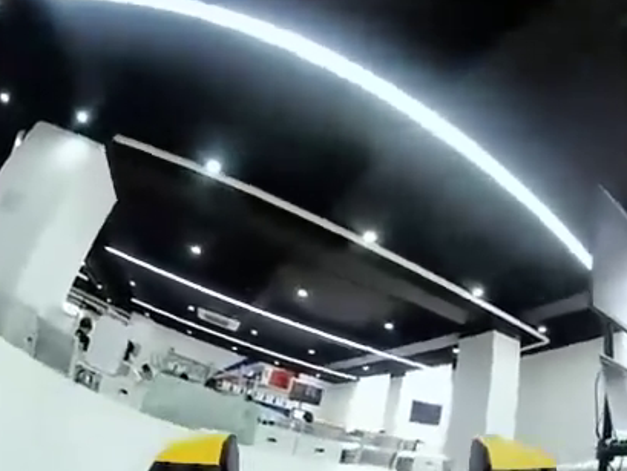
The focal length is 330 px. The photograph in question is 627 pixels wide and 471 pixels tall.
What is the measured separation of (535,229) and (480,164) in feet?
4.66

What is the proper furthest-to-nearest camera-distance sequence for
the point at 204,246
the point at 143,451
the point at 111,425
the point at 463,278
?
1. the point at 204,246
2. the point at 463,278
3. the point at 111,425
4. the point at 143,451

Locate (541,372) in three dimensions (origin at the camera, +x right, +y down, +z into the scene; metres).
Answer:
(3.773, 2.157, 4.015)

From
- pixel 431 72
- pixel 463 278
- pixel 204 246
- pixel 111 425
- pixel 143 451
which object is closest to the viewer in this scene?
pixel 143 451

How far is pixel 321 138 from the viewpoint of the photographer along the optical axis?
8.803 ft

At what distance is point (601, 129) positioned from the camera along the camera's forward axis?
5.361 ft

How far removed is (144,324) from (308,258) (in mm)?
3573

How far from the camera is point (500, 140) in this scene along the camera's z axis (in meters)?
2.14

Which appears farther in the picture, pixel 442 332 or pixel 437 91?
pixel 442 332

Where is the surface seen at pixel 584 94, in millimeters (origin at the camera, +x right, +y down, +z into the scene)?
(1831, -1108, 1515)

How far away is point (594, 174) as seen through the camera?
1940mm

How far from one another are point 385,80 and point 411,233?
78.85 inches

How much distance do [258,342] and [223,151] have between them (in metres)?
3.63

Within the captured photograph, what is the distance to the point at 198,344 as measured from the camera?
532.1 centimetres

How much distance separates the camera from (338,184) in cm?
307.6

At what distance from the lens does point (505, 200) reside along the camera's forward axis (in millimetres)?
2567

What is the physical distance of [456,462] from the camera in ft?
8.14

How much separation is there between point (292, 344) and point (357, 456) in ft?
11.25

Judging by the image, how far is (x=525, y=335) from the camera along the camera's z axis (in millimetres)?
4111

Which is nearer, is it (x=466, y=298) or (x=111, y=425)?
(x=111, y=425)

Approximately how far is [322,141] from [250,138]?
0.67m

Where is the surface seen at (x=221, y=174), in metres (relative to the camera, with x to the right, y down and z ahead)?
(-0.805, -0.548, 2.724)

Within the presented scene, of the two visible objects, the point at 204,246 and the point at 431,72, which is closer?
the point at 431,72
